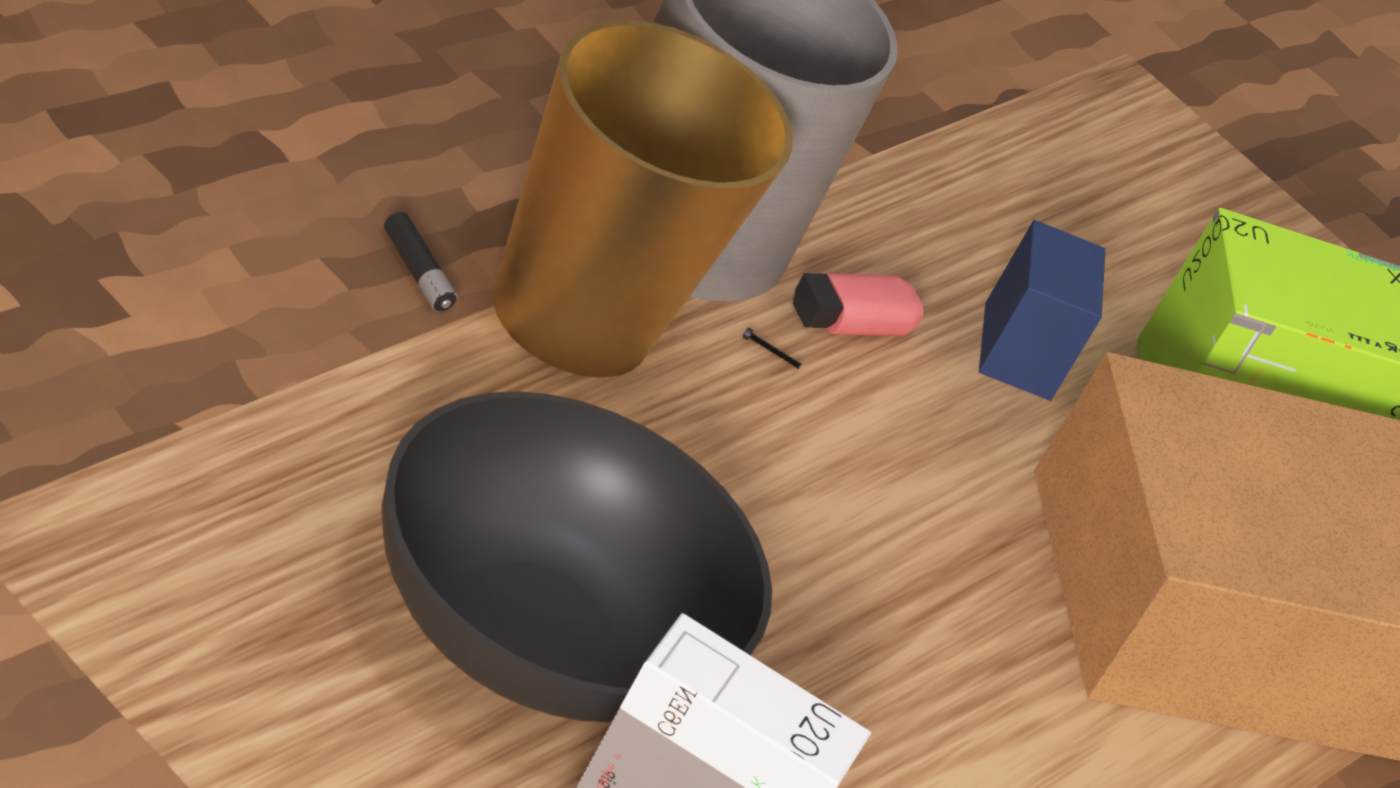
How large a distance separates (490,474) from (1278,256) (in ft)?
1.195

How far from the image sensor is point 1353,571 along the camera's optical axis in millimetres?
1393

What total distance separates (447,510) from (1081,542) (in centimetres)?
25.6

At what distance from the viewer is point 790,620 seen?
135.9cm

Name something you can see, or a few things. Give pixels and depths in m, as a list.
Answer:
- cup (621, 213): 1.351 m
- block (1042, 310): 1.485 m

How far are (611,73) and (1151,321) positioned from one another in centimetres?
28.0

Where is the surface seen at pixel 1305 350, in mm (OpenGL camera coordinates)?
(237, 17, -1482)

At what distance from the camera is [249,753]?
1213 mm

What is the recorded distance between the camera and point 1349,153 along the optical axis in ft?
5.705

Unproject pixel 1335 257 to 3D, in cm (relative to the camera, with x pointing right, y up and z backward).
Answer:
(25.6, 5.5, -152.4)

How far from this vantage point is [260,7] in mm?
1503

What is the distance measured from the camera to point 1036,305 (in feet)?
4.869

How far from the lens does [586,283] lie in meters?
1.378

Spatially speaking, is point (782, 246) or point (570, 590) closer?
point (570, 590)

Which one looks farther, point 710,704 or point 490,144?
point 490,144

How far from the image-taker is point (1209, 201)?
5.458 feet

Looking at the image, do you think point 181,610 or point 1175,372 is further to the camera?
point 1175,372

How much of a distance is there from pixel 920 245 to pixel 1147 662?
9.81 inches
